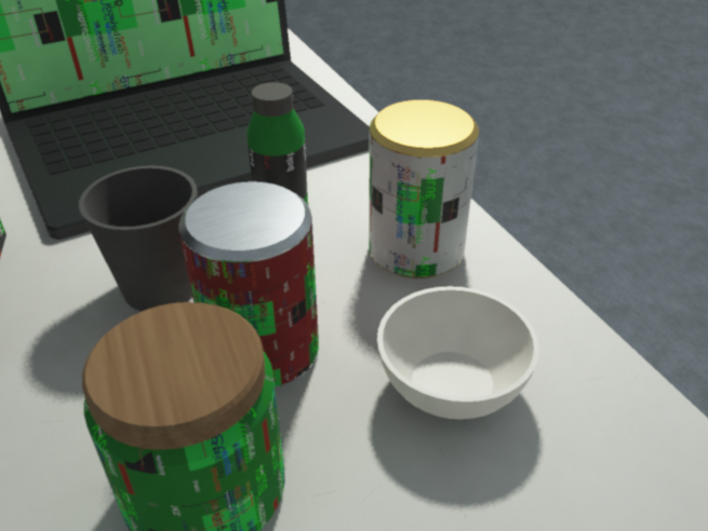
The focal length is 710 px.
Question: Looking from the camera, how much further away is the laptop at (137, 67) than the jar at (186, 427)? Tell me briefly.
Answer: About 43cm.

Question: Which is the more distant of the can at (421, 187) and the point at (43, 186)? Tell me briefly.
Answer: My answer is the point at (43, 186).

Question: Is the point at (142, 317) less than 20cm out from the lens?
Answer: nope

